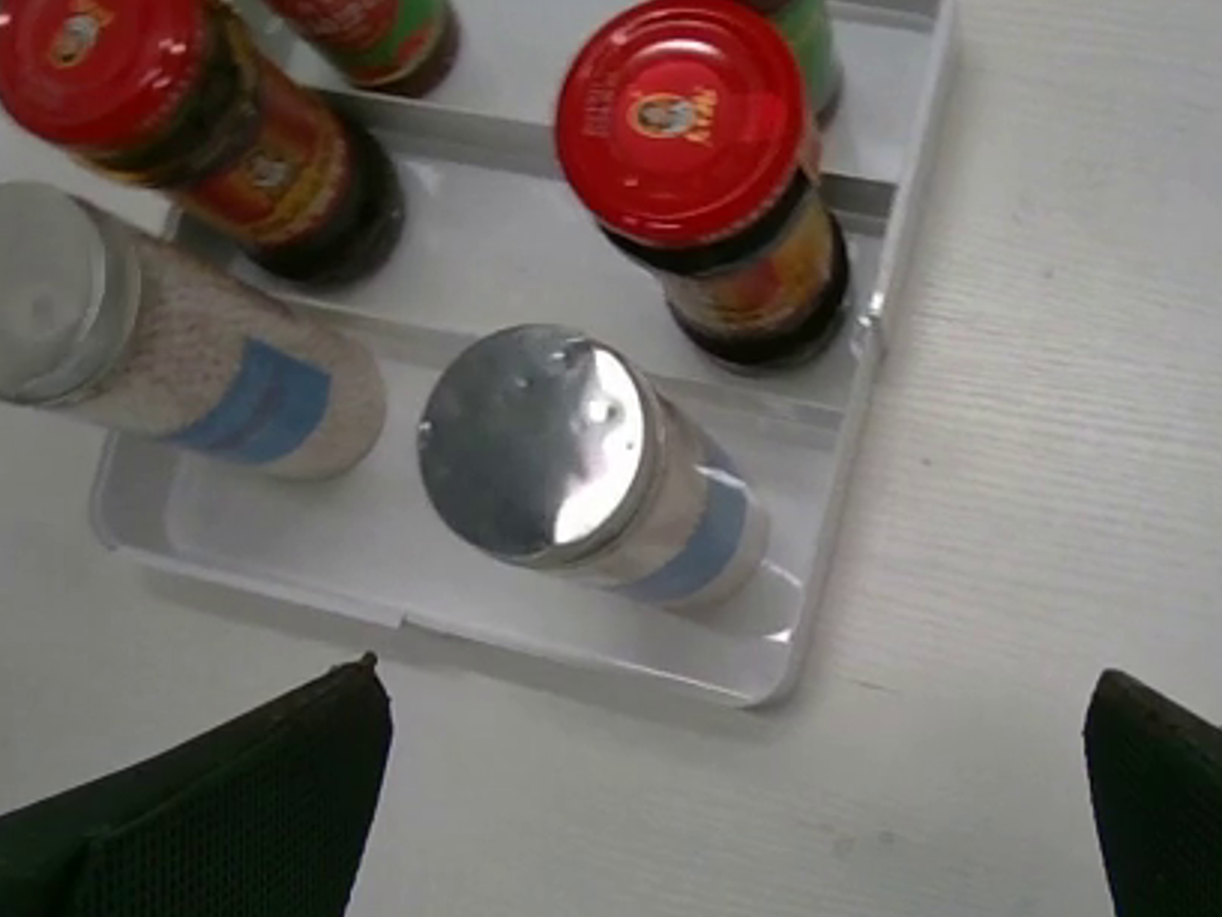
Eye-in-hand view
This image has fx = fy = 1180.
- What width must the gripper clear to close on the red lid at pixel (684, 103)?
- 6.5 centimeters.
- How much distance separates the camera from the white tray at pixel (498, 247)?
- 44.8 centimeters.
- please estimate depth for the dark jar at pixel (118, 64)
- 32.4 centimeters.
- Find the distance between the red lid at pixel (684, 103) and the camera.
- 29.6 centimeters.
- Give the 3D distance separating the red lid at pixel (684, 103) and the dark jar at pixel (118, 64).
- 16.5 centimeters.
